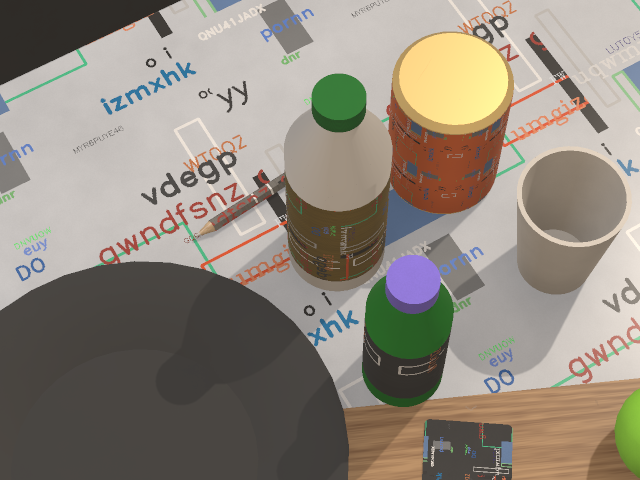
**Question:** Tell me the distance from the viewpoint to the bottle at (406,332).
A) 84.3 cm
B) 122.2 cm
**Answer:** A

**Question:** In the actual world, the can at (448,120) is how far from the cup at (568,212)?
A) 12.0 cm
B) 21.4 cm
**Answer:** A

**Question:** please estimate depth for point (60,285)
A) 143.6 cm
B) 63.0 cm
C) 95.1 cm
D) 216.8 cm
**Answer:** C

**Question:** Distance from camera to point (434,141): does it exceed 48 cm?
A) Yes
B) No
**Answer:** A

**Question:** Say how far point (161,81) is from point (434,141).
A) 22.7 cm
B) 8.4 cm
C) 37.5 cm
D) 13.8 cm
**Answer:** A

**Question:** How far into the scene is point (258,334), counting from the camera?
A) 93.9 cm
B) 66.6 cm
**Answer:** A

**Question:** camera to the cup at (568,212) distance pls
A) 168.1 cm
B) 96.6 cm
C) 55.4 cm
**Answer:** B

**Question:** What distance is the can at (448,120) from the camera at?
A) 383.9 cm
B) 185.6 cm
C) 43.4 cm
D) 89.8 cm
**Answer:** D

